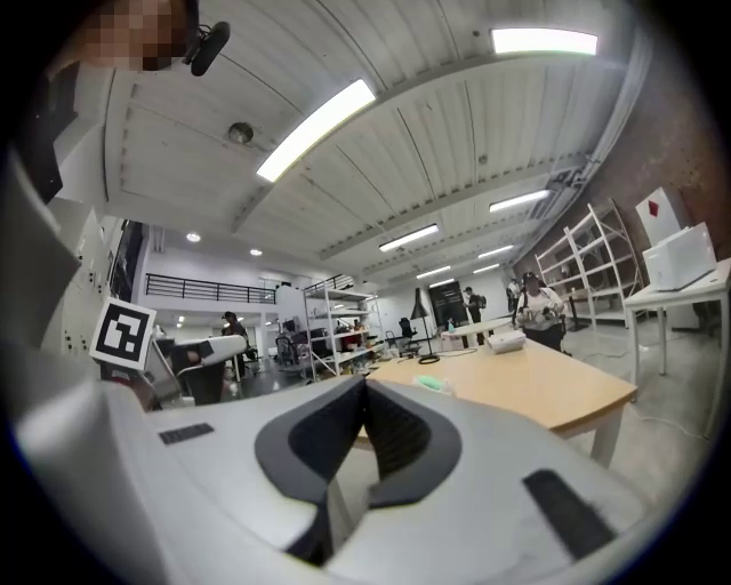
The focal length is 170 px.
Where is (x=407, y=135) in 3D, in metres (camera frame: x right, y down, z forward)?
(0.491, -1.750, 1.541)

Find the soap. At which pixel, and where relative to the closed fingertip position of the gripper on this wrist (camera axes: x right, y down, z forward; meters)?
[433,383], offset (0.268, 0.299, 0.469)

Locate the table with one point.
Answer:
(537, 390)

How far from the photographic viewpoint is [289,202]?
2296mm

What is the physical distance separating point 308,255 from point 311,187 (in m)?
1.850

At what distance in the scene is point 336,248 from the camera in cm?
378.9

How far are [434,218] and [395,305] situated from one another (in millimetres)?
3746

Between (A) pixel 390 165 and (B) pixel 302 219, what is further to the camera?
(B) pixel 302 219

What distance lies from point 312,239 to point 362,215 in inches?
46.30

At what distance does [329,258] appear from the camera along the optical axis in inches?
169.25

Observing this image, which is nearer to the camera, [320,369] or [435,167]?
[435,167]

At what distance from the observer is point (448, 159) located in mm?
1898

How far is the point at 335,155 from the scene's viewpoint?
67.28 inches

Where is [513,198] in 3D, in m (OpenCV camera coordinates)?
(2.610, -1.595, 2.238)

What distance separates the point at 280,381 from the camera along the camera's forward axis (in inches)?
122.21

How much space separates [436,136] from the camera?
155.1cm

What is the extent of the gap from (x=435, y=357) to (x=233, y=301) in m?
8.982

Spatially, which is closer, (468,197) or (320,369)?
(468,197)

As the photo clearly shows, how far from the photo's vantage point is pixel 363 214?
115.11 inches
